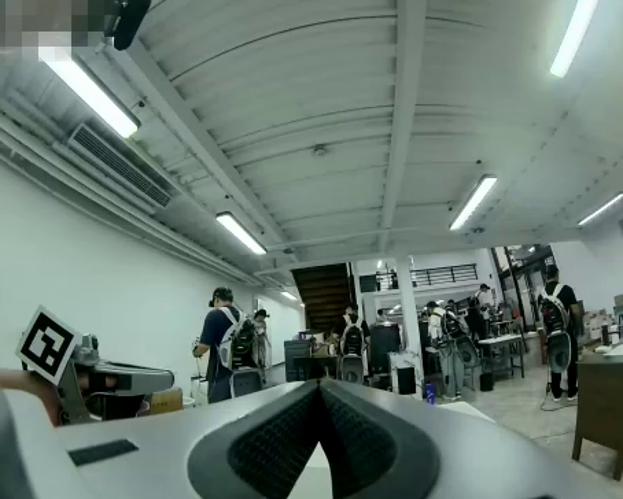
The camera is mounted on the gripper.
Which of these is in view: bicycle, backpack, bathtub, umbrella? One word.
Backpack
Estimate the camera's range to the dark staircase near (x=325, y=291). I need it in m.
4.50 meters
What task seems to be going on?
Several people wearing backpack-like gear seem to be working at tables in a large room.
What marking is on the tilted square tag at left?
It has a black-and-white blocky marker pattern with a white border.
